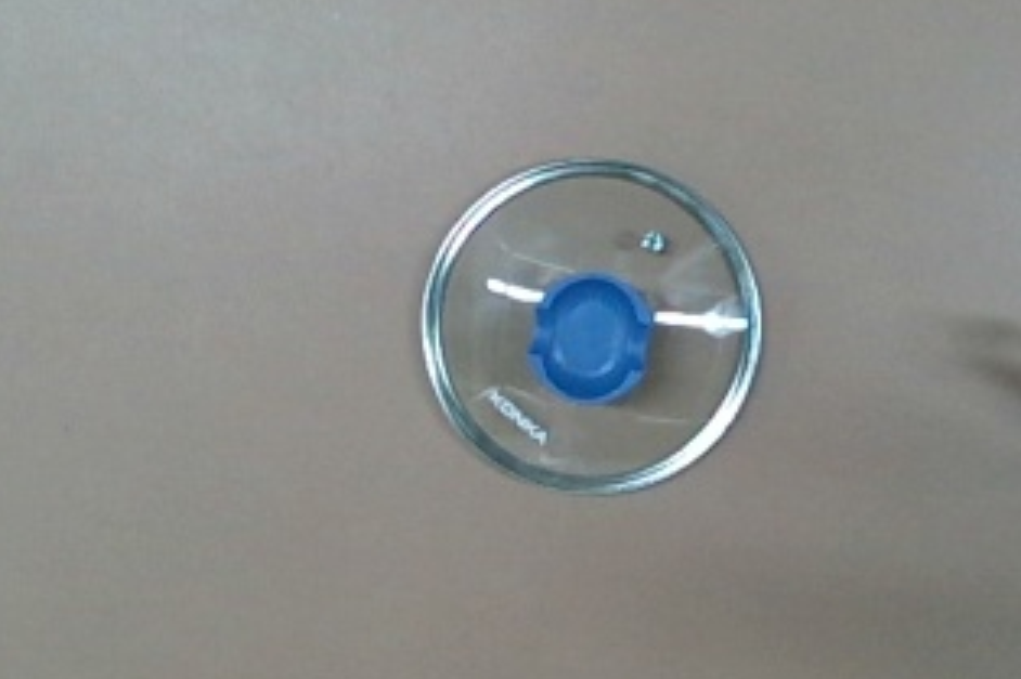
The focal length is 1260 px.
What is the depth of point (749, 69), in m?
0.636
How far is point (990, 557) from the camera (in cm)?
65.8
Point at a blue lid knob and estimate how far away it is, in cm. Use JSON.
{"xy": [586, 352], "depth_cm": 59.6}
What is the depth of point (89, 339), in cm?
65.9
